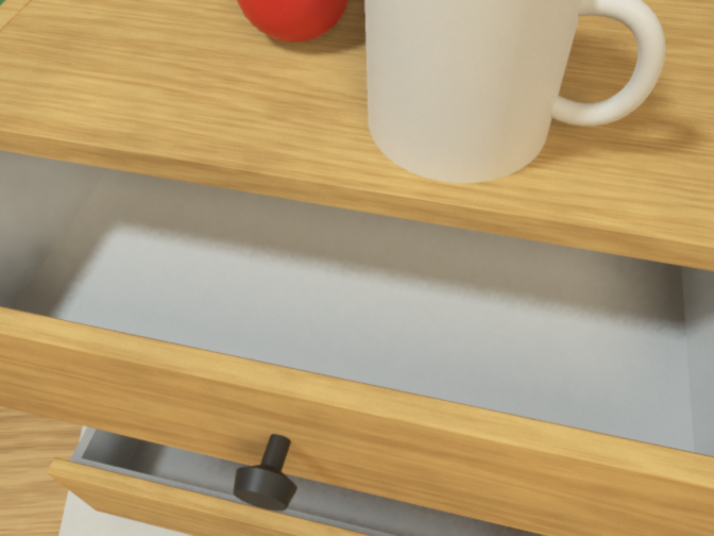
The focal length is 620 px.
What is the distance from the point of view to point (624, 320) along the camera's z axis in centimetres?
37.0

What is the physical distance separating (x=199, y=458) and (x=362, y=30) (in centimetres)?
40.7

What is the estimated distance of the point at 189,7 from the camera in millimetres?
375

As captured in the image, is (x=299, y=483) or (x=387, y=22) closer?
(x=387, y=22)

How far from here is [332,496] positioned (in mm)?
550

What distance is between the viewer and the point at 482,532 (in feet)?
1.727

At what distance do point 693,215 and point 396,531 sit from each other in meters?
0.378

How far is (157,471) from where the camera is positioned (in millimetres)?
569

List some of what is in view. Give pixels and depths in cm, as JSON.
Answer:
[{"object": "mug", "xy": [487, 80], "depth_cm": 23.7}]

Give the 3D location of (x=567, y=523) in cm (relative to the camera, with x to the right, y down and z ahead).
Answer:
(9.6, 11.6, 28.0)

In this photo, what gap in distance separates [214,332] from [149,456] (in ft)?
0.869

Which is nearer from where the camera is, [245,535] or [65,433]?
[245,535]

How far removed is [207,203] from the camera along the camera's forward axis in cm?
43.9

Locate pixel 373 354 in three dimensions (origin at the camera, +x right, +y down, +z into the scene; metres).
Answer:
(0.010, 0.050, 0.362)

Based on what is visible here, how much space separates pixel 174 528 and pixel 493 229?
403mm

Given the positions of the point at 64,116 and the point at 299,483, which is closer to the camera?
the point at 64,116

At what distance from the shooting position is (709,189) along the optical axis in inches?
10.79

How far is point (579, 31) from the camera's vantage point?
0.349 m
